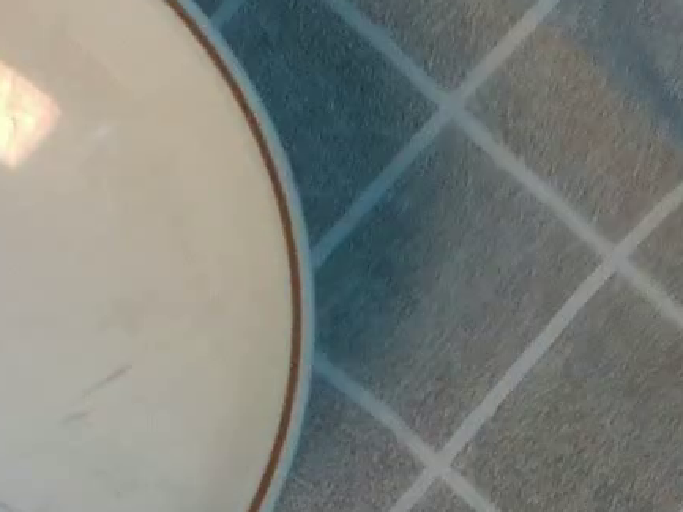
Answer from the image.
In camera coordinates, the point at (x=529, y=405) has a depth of 24.1 cm.
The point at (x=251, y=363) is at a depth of 22.8 cm.
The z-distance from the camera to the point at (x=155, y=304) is 23.0 cm.
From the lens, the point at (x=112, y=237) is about 23.1 cm away.
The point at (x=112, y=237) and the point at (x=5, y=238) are 1.7 cm apart.
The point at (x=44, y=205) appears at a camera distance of 23.0 cm.
